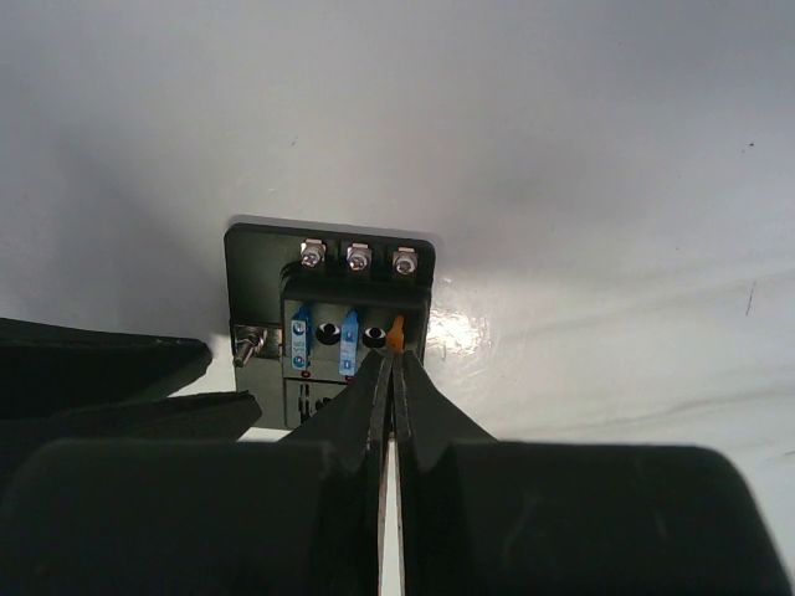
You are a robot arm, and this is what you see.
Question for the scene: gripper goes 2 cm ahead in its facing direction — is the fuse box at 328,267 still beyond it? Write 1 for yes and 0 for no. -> 1
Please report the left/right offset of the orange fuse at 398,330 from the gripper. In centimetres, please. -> It's 0.5 cm to the right.
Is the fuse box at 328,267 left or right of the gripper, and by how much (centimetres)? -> About 1.9 cm to the left, I think.
